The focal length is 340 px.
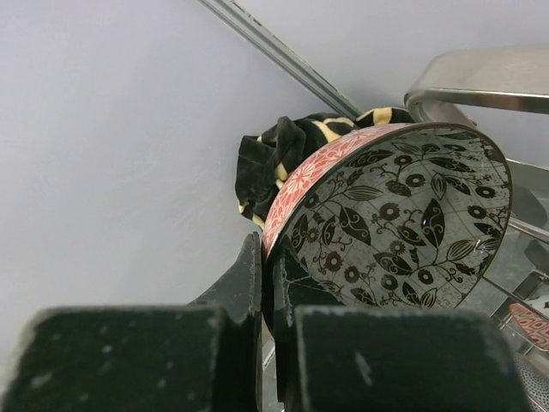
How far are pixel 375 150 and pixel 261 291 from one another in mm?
101

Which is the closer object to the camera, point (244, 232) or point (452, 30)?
point (452, 30)

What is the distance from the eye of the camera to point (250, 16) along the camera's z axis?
0.641 m

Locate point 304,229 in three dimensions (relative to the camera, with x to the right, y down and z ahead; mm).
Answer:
(15, 11, 167)

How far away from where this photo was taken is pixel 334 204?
6.86 inches

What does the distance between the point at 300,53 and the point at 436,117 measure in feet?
1.835

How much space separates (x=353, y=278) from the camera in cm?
18.4

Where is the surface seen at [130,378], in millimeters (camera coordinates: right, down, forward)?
(-13, 16, 30)

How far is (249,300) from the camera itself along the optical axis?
79 mm

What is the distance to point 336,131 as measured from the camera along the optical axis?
1.852ft

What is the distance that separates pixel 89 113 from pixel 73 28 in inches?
5.53

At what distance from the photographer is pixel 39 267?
0.649m

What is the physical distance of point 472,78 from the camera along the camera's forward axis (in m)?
0.127

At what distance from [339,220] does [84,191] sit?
61.4 cm

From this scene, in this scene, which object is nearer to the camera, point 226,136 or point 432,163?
point 432,163

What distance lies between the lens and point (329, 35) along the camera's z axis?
0.526 metres

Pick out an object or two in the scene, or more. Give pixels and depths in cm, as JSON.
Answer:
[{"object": "red bowl", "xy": [403, 215], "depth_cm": 18.1}]

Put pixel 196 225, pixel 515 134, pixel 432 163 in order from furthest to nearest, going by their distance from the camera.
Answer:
pixel 196 225
pixel 515 134
pixel 432 163
